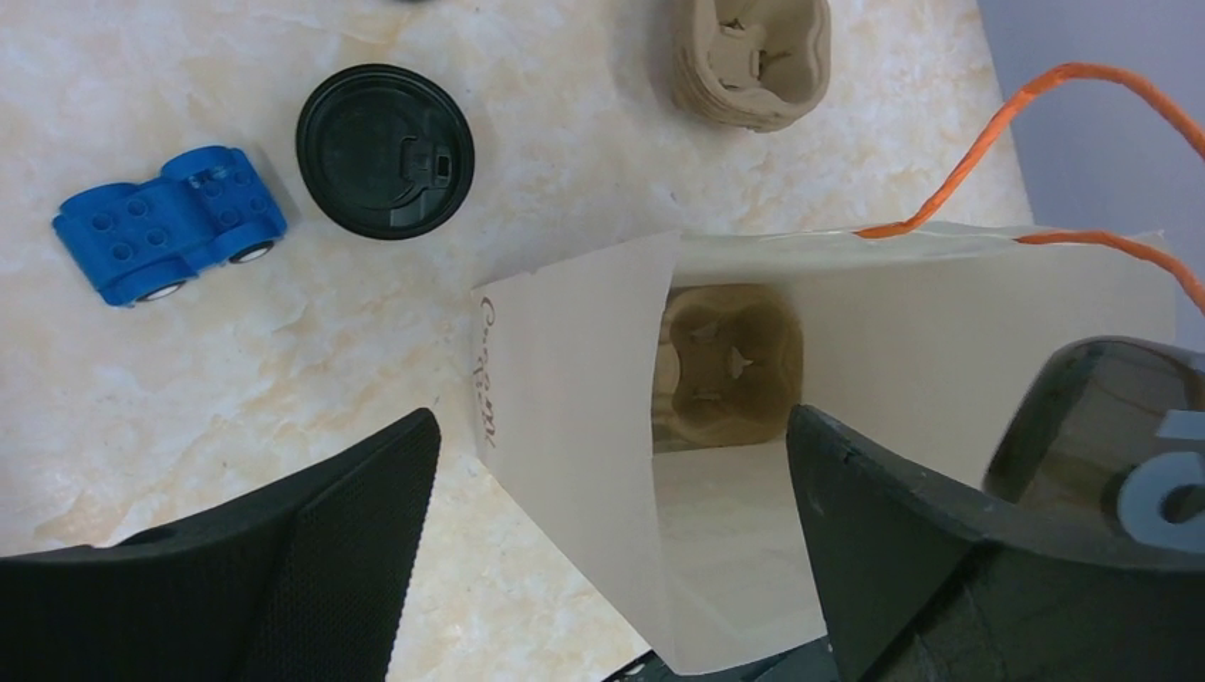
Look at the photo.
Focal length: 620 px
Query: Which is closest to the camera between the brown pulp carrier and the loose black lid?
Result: The loose black lid is closer.
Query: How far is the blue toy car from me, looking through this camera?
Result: 31 cm.
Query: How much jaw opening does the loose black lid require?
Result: Maybe 9 cm.
